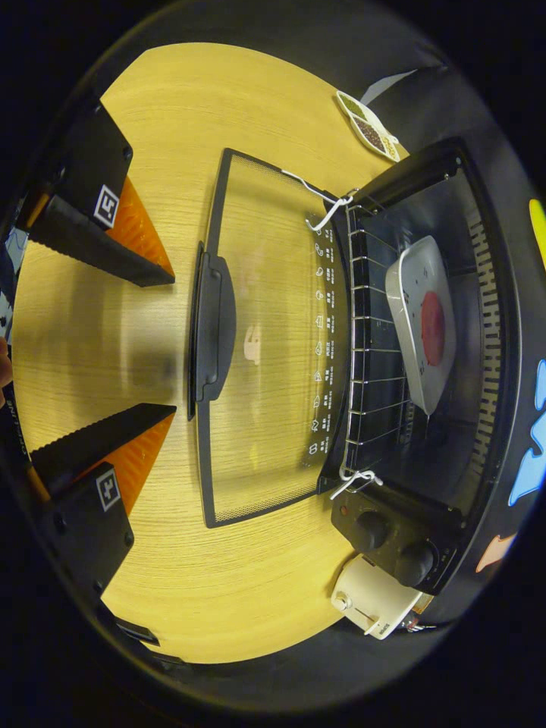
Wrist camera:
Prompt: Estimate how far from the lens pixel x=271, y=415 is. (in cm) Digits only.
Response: 19.3

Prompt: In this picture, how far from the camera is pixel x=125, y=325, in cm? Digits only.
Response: 13.2

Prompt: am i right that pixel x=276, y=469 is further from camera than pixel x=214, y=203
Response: yes

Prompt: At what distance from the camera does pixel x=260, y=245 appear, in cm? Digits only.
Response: 17.9

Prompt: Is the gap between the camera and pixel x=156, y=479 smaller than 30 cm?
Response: yes

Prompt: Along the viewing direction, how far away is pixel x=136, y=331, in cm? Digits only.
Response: 13.7

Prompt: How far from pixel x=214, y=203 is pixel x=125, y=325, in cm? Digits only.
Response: 11.2

